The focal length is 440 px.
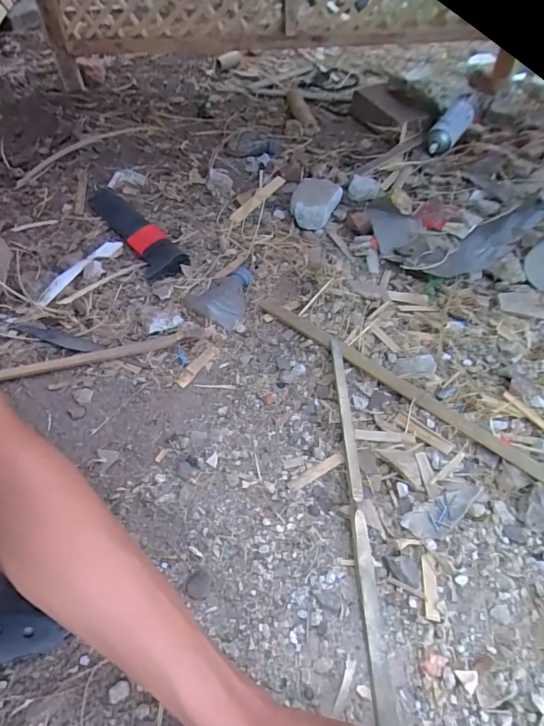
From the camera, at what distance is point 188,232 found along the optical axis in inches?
31.27

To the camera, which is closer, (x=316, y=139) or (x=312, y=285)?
(x=312, y=285)

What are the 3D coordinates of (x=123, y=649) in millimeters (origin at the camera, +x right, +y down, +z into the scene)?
(-101, 195, 296)

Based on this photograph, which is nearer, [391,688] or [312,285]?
[391,688]

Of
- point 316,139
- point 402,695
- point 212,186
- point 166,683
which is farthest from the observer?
point 316,139

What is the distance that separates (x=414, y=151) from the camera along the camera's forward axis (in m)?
0.995

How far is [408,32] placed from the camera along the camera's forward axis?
1111 millimetres

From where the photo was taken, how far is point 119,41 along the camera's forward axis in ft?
3.451

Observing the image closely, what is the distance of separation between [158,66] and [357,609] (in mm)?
1384

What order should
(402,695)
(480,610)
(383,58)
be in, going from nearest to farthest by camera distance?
1. (402,695)
2. (480,610)
3. (383,58)

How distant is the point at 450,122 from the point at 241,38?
1.928 ft

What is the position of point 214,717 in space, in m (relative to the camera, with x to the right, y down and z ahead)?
(-0.039, 0.238, 0.292)

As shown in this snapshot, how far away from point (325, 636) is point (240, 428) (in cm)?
24.1

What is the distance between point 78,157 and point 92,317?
51.2cm

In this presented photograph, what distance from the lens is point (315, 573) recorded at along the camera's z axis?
0.442 metres

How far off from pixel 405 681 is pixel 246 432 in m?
0.293

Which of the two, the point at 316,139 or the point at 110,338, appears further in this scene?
the point at 316,139

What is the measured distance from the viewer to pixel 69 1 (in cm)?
114.7

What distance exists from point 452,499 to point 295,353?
27.6 cm

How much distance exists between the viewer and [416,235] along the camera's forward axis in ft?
2.661

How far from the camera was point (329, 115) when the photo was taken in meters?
1.149

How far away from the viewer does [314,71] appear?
55.27 inches

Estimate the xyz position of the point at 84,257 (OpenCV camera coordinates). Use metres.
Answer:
(-0.316, -0.177, 0.733)
